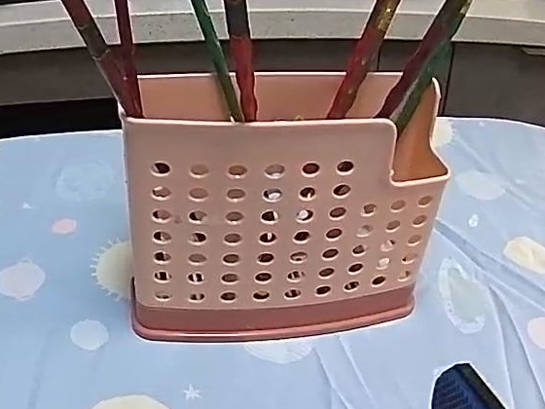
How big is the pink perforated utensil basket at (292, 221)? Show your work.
Physical size ≈ 16.0 cm
Edges: (283, 73), (290, 337)
Apparent size = √((290 − 283)² + (337 − 73)²) = 264 px
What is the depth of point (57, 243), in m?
0.436
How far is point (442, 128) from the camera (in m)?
0.572
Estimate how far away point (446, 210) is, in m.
0.467
